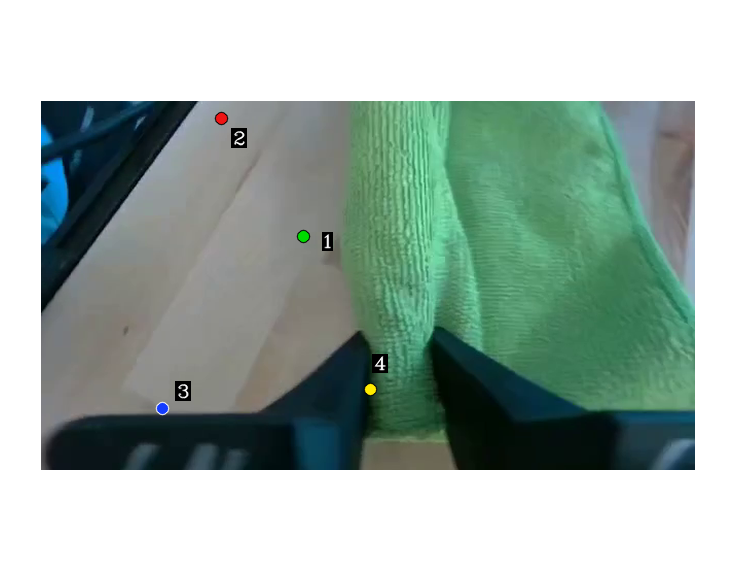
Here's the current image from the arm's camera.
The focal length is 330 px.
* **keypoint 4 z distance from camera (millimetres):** 89
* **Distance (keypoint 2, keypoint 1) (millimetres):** 67
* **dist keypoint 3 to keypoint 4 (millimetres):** 67
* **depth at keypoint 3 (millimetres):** 104
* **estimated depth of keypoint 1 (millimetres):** 117
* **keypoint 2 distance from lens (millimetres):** 137
